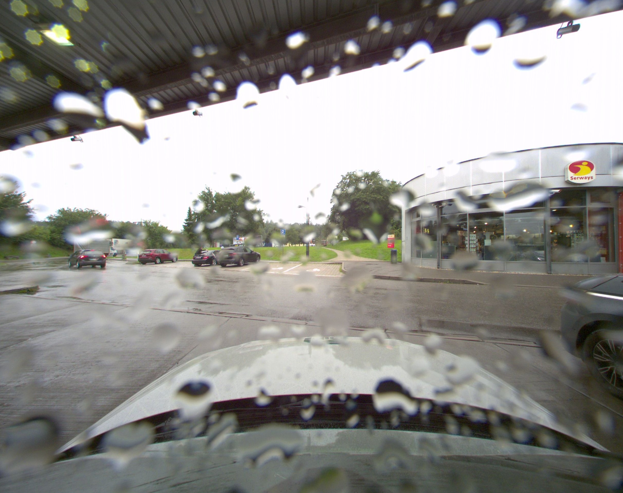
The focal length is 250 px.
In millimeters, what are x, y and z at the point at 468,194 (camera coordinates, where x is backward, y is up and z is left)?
(-11973, 2558, -7771)

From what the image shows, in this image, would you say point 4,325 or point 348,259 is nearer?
point 4,325

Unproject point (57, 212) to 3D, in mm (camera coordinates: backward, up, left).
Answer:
(-57940, 7516, 56996)

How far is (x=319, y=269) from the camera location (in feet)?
53.5

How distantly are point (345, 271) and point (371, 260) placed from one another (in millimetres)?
6527

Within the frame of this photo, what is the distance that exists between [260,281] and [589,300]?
10.3 metres

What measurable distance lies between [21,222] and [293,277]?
5786 cm

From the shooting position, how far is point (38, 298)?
7882 millimetres

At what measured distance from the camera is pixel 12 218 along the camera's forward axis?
42.2 metres

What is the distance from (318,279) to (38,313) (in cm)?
844

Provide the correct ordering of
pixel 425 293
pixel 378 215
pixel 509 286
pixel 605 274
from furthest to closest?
pixel 378 215
pixel 509 286
pixel 425 293
pixel 605 274

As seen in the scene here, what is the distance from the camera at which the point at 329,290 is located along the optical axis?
8357mm

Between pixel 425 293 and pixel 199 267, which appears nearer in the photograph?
pixel 425 293

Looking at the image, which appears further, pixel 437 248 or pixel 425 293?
pixel 437 248

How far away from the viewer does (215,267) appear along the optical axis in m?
20.8

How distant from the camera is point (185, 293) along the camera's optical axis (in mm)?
8576

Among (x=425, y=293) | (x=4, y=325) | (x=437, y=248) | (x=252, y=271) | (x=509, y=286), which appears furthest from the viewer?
(x=252, y=271)

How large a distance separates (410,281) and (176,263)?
2796 centimetres

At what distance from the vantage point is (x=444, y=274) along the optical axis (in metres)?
10.4

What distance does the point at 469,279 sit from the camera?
929 cm

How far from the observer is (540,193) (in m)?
11.0

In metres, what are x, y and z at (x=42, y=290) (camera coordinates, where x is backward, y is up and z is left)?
(-9.58, -1.59, 9.90)

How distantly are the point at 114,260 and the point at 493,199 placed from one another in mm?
47411
